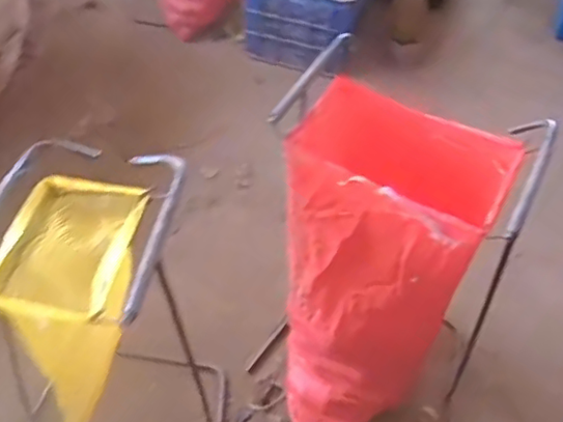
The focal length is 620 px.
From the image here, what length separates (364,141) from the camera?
0.969 m

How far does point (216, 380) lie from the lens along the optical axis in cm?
132.6

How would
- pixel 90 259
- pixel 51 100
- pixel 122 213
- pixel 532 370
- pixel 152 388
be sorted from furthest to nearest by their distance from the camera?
pixel 51 100
pixel 532 370
pixel 152 388
pixel 90 259
pixel 122 213

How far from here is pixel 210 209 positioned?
169.2 centimetres

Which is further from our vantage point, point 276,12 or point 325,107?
point 276,12

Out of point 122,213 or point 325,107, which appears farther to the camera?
point 325,107

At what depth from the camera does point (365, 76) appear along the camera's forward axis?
2.120 meters

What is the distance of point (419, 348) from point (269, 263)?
54.6cm

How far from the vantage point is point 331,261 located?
1.045 m

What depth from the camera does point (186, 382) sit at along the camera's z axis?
4.240 ft

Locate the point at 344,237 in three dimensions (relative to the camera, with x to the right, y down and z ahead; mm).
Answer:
(101, 41, 987)

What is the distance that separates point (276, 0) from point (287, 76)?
271 mm

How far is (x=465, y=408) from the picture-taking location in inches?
54.85

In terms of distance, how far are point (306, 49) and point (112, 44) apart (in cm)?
65.9

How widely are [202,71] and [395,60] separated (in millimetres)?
670

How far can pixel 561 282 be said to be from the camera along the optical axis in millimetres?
1662

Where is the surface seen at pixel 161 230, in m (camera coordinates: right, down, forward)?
(-0.139, 0.022, 0.725)

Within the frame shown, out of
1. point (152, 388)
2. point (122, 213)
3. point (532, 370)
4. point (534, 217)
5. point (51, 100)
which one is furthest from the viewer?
point (51, 100)

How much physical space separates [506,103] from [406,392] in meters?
1.055

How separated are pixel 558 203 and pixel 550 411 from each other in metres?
0.611

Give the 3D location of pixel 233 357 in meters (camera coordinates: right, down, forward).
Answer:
(-0.112, 0.343, 1.495)

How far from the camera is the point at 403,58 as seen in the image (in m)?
2.154

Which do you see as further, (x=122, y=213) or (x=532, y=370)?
(x=532, y=370)
